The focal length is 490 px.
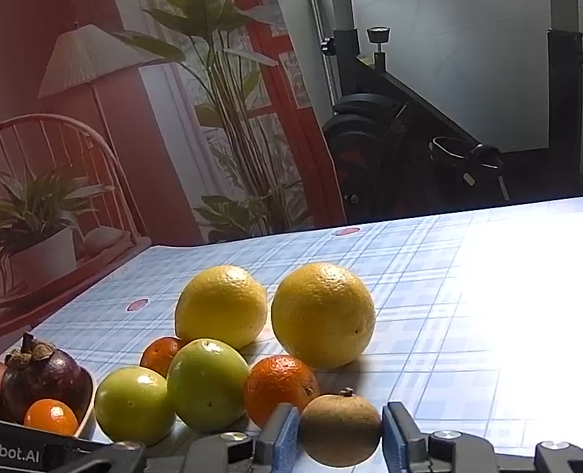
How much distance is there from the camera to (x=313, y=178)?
1229mm

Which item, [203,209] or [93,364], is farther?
[203,209]

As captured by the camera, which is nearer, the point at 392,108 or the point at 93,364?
the point at 93,364

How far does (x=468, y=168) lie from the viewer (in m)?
0.822

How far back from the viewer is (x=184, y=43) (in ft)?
3.385

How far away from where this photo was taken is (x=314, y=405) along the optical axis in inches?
5.52

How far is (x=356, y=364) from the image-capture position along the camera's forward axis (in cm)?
26.2

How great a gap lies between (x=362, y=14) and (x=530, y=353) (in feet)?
4.673

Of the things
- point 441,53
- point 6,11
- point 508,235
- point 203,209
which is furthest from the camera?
point 441,53

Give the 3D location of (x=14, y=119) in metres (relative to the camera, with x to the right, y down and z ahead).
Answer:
(-0.546, -0.242, 0.847)

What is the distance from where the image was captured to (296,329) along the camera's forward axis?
0.832 ft

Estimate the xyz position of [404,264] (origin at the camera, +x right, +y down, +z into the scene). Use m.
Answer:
(0.086, 0.021, 0.369)

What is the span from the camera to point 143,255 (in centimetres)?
68.7

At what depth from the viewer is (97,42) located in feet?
3.034

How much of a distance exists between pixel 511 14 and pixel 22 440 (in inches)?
50.55

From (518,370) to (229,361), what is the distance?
14.1 centimetres

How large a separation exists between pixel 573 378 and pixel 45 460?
21.5 cm
